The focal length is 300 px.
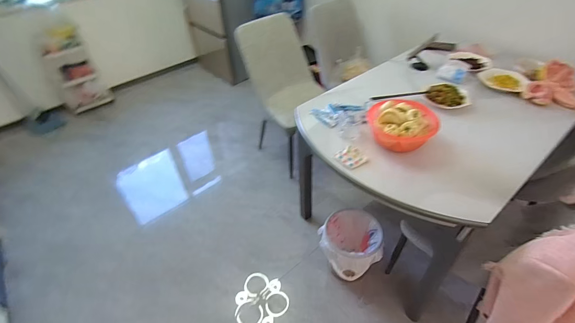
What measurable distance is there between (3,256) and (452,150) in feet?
6.865

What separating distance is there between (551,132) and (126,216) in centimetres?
198.9

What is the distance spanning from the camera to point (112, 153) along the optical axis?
2019 mm

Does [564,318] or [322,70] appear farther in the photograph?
[322,70]

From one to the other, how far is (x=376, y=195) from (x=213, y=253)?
955mm

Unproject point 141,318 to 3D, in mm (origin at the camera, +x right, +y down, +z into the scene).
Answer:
(-656, 708, 1370)

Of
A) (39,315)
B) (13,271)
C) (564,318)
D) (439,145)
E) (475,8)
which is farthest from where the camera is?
(475,8)

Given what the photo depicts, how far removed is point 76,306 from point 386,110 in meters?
1.579

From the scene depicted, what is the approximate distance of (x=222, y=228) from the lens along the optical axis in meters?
1.614

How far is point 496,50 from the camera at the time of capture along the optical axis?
163.5 centimetres

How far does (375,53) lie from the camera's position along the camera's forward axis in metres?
2.233

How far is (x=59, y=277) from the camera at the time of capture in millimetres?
1456

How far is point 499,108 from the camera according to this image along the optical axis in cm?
126.7

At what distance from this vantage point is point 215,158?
2.805 m

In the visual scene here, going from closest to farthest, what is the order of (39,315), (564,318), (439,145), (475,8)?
(564,318), (439,145), (39,315), (475,8)

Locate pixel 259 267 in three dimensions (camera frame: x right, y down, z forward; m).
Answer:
(-0.143, 0.544, 1.553)

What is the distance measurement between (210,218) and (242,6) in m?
1.687

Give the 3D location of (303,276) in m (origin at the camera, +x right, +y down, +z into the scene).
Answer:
(0.082, 0.571, 1.511)

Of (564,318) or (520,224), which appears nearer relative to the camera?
(564,318)

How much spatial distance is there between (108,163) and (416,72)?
6.282 feet

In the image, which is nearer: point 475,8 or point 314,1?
point 475,8

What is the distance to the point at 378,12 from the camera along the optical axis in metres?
2.113

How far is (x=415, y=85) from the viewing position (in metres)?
1.380
